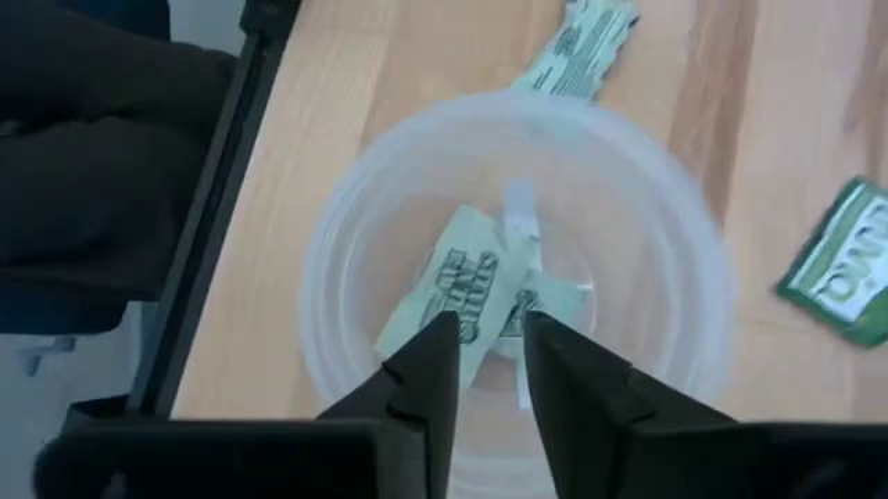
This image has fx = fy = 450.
Say whether the arm needs to shift left or right to align with the green packet.
=> right
gripper pushed 2 centimetres where it points... still short of the green packet?
=> Yes.
